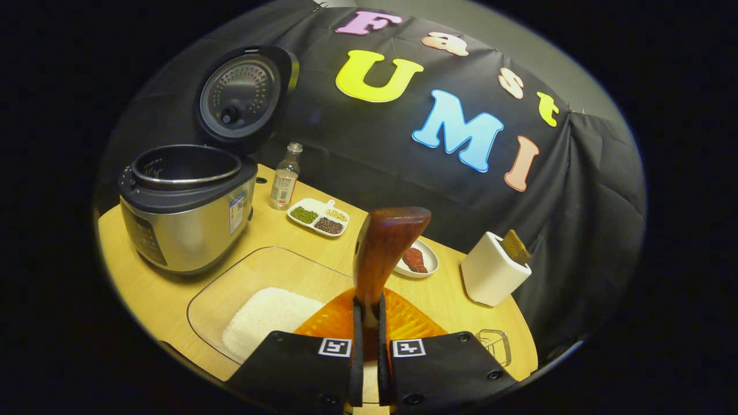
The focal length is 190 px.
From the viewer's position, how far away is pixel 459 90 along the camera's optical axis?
0.59m

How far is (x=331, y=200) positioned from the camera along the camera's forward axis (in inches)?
24.93

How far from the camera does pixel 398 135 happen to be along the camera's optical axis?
68.6 cm

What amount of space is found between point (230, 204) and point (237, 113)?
188mm

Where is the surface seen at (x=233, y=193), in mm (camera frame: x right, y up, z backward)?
(-183, 26, -199)

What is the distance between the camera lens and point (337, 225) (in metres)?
0.50

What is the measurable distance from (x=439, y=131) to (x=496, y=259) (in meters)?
0.60

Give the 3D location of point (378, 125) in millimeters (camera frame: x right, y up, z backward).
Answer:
(33, 385, -670)

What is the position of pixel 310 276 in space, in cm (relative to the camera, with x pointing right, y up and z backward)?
(-10.8, -13.5, -30.6)

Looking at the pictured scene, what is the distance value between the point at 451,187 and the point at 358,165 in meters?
0.41

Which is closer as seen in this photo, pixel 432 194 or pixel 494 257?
pixel 494 257

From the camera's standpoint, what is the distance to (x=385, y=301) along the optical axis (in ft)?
0.37

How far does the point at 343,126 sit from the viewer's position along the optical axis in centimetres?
66.6

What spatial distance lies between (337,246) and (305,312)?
22.4 centimetres

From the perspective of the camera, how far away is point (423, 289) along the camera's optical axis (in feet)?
1.24

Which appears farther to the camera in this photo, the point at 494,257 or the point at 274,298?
the point at 494,257

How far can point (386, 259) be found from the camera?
0.303ft

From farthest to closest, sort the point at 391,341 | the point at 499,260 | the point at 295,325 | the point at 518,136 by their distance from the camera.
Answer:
the point at 518,136 → the point at 499,260 → the point at 295,325 → the point at 391,341

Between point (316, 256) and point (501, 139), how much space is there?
0.95 meters

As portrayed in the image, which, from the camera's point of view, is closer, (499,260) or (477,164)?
(499,260)

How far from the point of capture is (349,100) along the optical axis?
2.013ft

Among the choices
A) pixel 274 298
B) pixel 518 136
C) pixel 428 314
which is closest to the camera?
pixel 274 298

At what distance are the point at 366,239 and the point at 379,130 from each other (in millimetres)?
702
